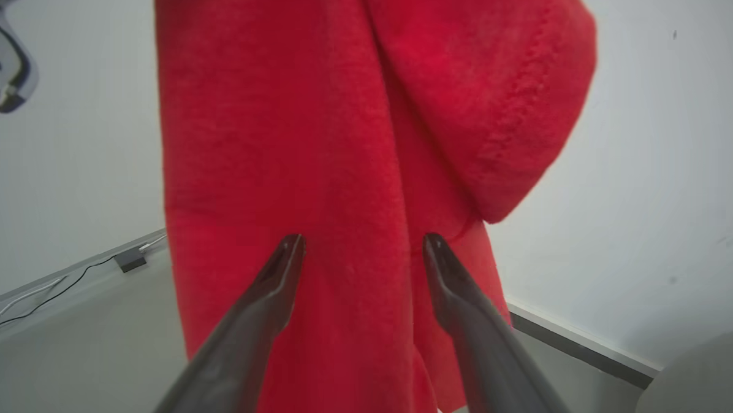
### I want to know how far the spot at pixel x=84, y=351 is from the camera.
57 centimetres

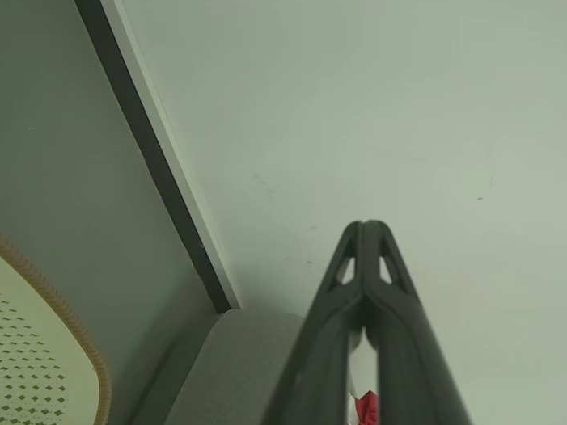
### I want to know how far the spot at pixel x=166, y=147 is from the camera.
70 centimetres

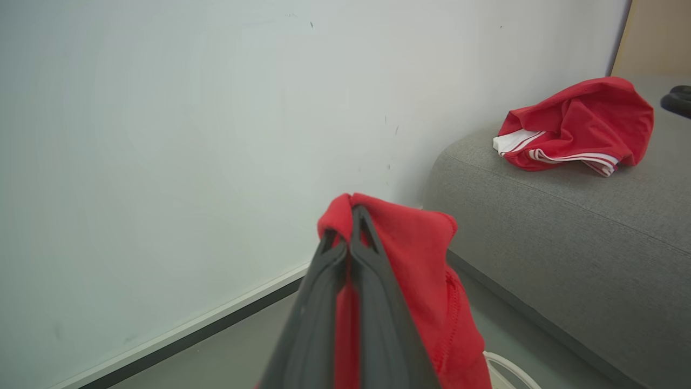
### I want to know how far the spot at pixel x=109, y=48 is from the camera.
34 centimetres

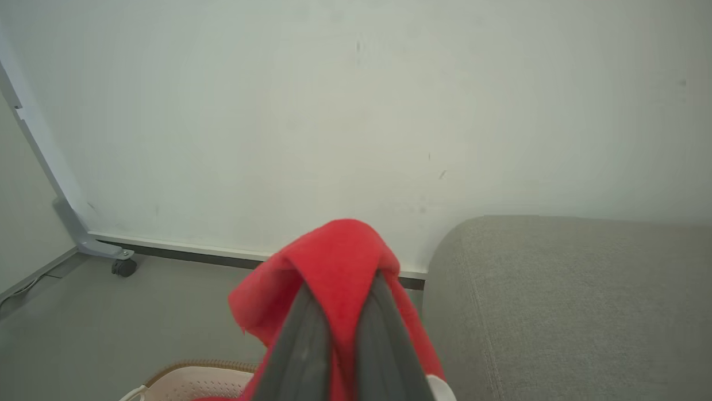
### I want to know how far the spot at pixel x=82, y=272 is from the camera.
83 centimetres

